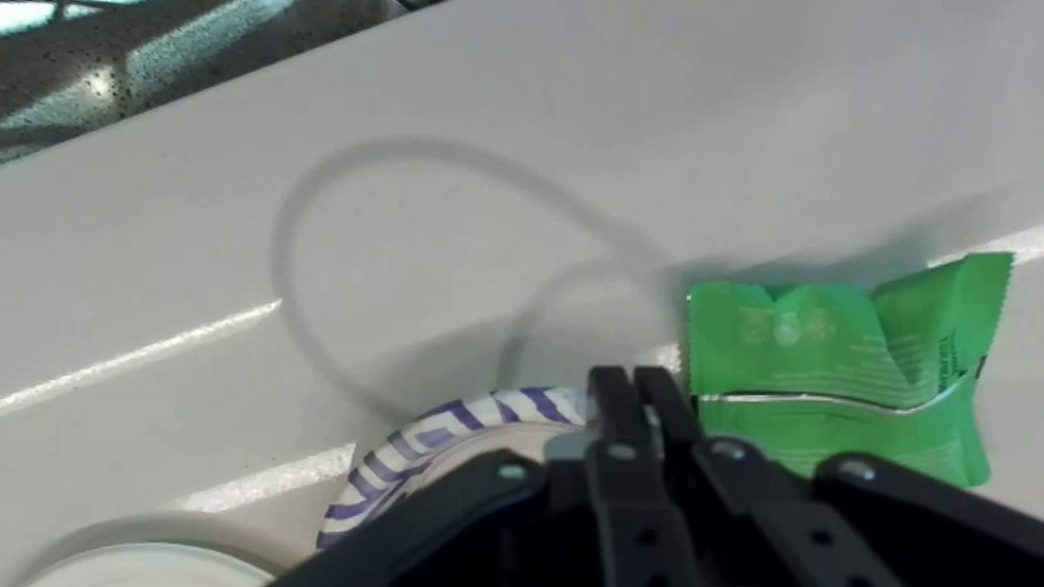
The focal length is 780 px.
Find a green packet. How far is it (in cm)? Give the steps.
Position in the image: (833, 366)
Opposite edges: (686, 349), (981, 369)
Size in pixels = sqrt((981 - 686)^2 + (369 - 349)^2) = 296 px
True size ≈ 9.3 cm
Distance from the camera = focal length * true size / size in pixels = 780 * 9.3 / 296 = 24.5 cm
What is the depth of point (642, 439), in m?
0.14
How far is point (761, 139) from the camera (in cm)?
25.0
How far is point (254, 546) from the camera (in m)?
0.30
